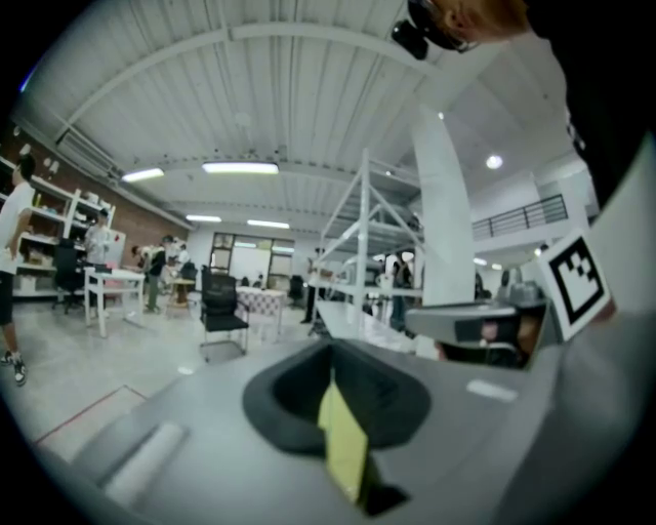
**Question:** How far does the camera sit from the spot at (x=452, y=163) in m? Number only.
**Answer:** 0.74

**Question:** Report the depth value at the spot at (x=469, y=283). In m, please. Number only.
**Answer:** 0.64

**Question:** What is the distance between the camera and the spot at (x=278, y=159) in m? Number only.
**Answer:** 2.11

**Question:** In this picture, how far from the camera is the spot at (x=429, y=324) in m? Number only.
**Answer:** 0.12

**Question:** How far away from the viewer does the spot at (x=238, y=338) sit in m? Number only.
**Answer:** 2.01

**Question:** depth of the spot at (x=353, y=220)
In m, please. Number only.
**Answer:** 1.93

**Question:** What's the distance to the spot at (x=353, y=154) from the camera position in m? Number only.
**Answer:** 1.95

